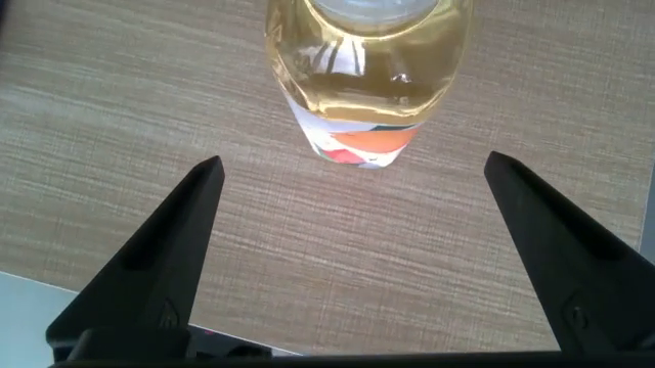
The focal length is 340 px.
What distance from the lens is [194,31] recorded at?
255 millimetres

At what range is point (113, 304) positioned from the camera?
6.6 cm

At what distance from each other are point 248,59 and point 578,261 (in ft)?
0.78

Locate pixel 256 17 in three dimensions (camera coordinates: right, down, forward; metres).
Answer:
(-0.054, -0.126, 0.253)

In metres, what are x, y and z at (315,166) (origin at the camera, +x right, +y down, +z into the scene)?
(-0.008, -0.013, 0.238)

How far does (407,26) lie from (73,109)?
278 mm

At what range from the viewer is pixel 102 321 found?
2.50 inches

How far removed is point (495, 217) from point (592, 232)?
155 millimetres

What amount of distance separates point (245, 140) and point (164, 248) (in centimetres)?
17.2

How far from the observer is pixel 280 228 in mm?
234

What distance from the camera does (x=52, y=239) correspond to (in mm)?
244

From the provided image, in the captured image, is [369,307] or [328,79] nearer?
[328,79]

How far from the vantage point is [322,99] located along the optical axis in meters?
0.10

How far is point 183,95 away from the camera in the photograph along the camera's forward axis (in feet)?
0.82

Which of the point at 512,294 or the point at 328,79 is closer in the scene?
the point at 328,79

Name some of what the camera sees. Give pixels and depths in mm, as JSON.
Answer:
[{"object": "bottle", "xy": [369, 83], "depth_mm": 92}]

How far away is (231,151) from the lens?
0.24 metres
